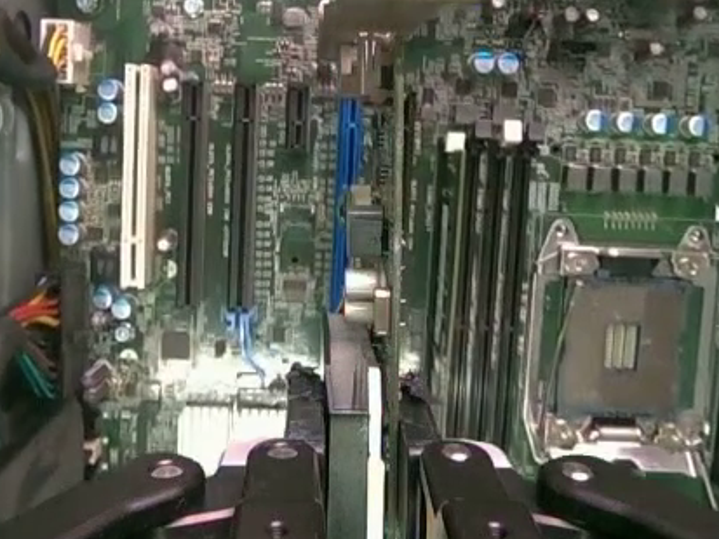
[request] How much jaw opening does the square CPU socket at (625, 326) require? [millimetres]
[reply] In reality, the square CPU socket at (625, 326) is 51 mm wide.
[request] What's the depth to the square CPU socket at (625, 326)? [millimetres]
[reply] Along the camera's viewing axis, the square CPU socket at (625, 326) is 279 mm out.
